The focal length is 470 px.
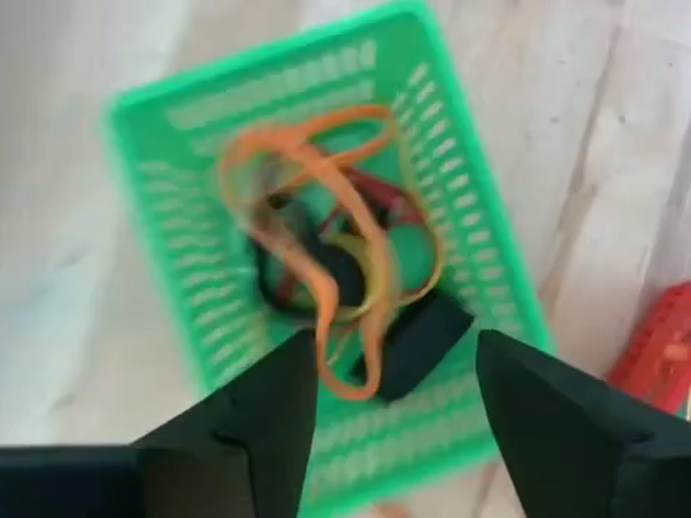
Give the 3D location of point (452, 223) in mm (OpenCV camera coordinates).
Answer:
(42, -14, 182)

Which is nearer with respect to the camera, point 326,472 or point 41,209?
point 326,472

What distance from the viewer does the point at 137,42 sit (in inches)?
8.11

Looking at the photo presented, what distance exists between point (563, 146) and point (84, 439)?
0.251m

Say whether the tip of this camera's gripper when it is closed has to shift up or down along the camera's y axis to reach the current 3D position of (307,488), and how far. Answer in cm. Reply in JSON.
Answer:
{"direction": "down", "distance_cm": 6.1}

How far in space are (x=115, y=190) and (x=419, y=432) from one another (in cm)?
16.2

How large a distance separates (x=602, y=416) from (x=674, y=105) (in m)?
0.215

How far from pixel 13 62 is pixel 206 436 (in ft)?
0.721

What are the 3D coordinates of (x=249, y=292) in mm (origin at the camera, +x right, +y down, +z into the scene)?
(-41, 14, 200)

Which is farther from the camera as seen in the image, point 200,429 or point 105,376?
point 105,376

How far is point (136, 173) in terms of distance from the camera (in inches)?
5.91

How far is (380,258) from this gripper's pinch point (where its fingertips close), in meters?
0.081

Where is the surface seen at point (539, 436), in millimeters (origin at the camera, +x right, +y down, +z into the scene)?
(32, 30, 77)

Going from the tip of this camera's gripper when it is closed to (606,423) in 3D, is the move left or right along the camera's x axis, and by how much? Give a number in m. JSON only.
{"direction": "right", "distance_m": 0.023}

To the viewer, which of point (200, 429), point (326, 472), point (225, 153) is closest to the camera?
point (200, 429)

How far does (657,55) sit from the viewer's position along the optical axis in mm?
215

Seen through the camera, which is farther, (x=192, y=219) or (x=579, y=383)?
(x=192, y=219)

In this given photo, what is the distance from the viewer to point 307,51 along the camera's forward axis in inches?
6.12

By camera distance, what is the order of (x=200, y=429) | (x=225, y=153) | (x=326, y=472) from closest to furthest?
(x=200, y=429)
(x=326, y=472)
(x=225, y=153)

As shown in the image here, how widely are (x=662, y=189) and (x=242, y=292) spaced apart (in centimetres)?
19.9

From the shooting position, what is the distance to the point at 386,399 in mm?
192

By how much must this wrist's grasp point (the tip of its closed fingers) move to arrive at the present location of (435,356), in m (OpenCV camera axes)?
(0.024, 0.019, 0.078)

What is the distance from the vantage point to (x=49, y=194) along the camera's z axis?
0.666 ft

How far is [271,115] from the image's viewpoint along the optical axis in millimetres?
185

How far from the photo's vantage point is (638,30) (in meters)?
0.215

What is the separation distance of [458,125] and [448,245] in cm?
5.4

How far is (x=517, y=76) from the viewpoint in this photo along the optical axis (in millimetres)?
212
